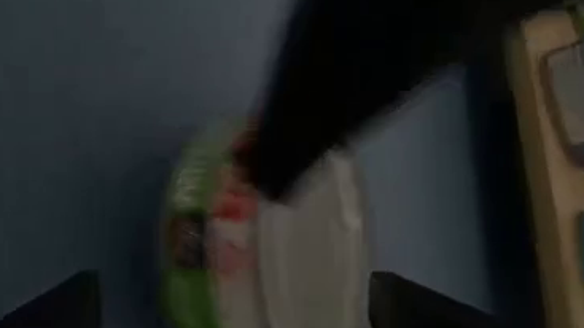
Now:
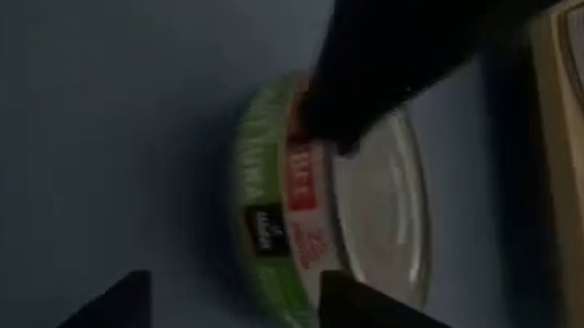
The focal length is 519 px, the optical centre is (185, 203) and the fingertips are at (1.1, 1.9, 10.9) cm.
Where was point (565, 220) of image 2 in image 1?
[549, 260]
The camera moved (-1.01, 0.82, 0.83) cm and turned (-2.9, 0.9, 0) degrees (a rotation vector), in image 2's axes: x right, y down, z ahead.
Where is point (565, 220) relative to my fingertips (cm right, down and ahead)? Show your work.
In image 1: (549, 260)
Lens distortion: small
With the camera's turn undone = (549, 260) rotated by (2.9, -0.9, 0) degrees = (535, 233)
Shift in x = 535 - 565 = -30 px
Pixels from centre = 535 - 185 = 350 px
Depth = (focal length * move right - pixels from centre * move ahead) / shift = (519 * (-1.01) - 350 * 0.83) / (-30) = (-524.19 - 290.5) / (-30) = -814.69 / (-30) = 27.2 cm
Right of the camera: about 20.2 cm
Down from the camera: about 0.9 cm
Offset = (right, down, depth) - fingertips = (20.2, 0.9, 27.2) - (1.1, 1.9, 10.9) = (19.1, -1.0, 16.3) cm
Would closing now pinch that exact spot? no
